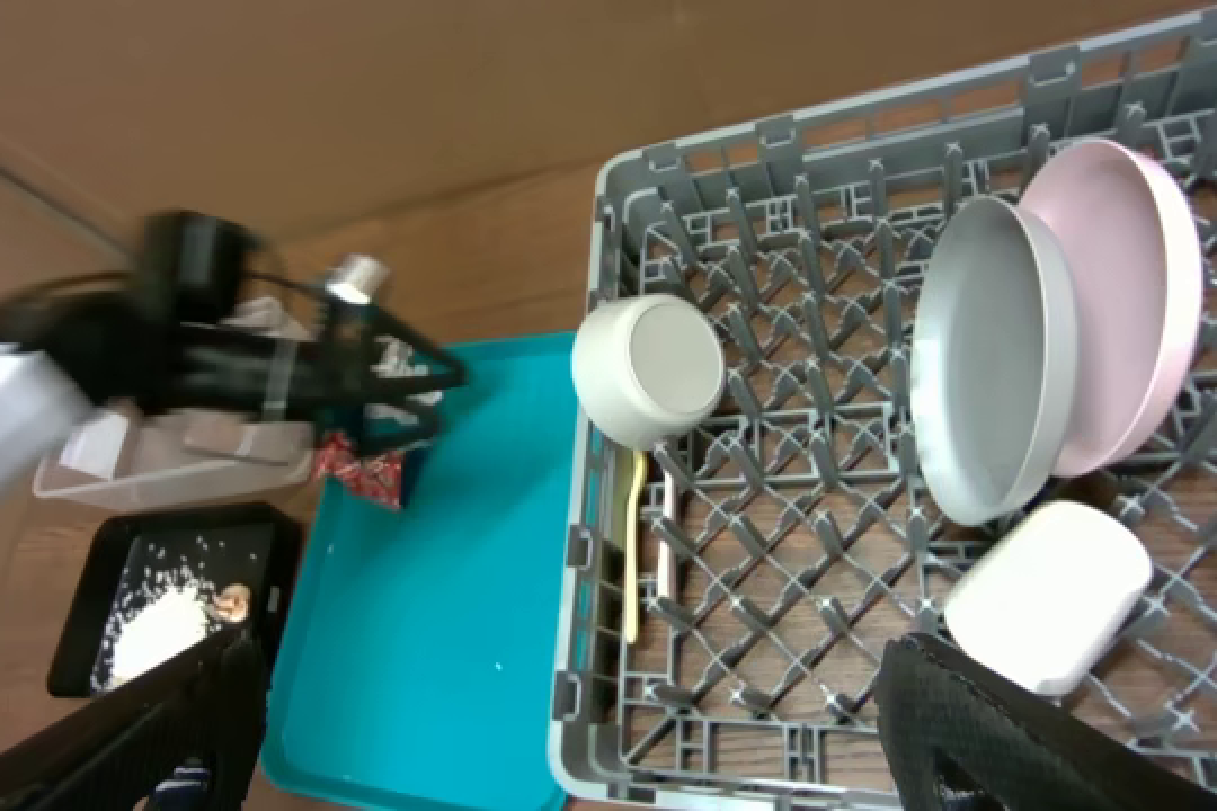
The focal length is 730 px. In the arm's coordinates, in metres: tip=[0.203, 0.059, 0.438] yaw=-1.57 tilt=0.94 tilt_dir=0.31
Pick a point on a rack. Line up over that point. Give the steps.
Rack: pixel (803, 679)
Where the gripper would land: (844, 740)
Offset right in the image: about -0.021 m
Offset up in the image: about 0.037 m
Image right, in the arm's axes = (cos(yaw), sin(yaw)) = (cos(-1.57), sin(-1.57)) = (0.001, -1.000)
Image up, in the arm's axes = (-sin(yaw), cos(yaw)) = (1.000, 0.001)
Move = offset right * image right + offset up * image up = -0.021 * (0.001, -1.000) + 0.037 * (1.000, 0.001) = (0.037, 0.021) m
Goal = tip + move = (0.203, 0.059) + (0.037, 0.021) = (0.240, 0.080) m
Length of the move = sqrt(0.037^2 + 0.021^2) = 0.043 m
Lined up to begin with (within 0.02 m)? 0.043 >= 0.02, so no
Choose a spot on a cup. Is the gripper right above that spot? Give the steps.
Cup: pixel (650, 372)
Where the gripper would land: (844, 740)
Offset right in the image: about -0.088 m
Offset up in the image: about 0.230 m
Image right, in the arm's axes = (cos(yaw), sin(yaw)) = (cos(-1.57), sin(-1.57)) = (0.001, -1.000)
Image up, in the arm's axes = (-sin(yaw), cos(yaw)) = (1.000, 0.001)
Move = offset right * image right + offset up * image up = -0.088 * (0.001, -1.000) + 0.230 * (1.000, 0.001) = (0.230, 0.088) m
Goal = tip + move = (0.203, 0.059) + (0.230, 0.088) = (0.433, 0.147) m
Length of the move = sqrt(0.230^2 + 0.088^2) = 0.246 m
Lined up (within 0.02 m)? 0.246 >= 0.02, so no
